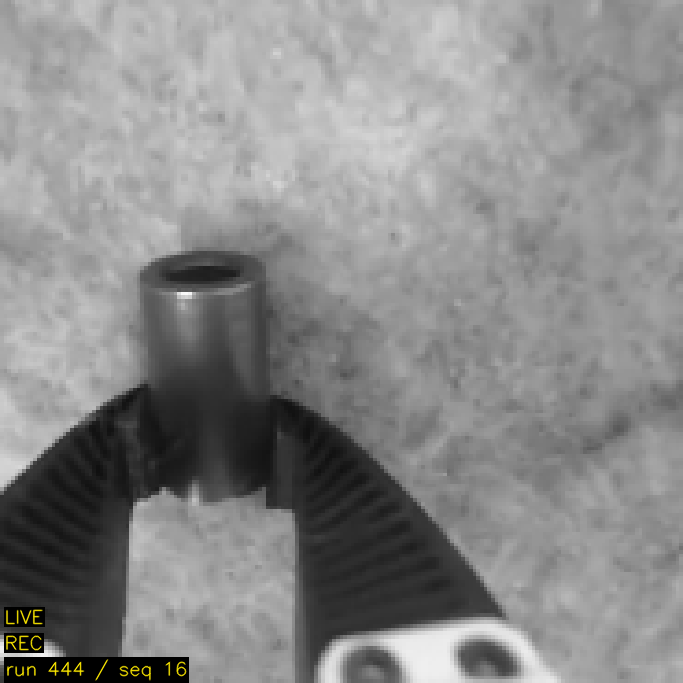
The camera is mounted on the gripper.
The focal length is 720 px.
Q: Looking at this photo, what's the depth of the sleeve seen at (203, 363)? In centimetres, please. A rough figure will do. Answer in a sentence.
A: The sleeve seen at (203, 363) is at a depth of 10 centimetres.
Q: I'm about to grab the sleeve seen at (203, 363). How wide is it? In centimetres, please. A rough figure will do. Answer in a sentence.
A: A gripper closing on the sleeve seen at (203, 363) needs an opening of about 2 centimetres.
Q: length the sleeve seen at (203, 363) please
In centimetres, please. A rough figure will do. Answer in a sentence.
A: Based on the photo, the length of the sleeve seen at (203, 363) is estimated at 4 centimetres.
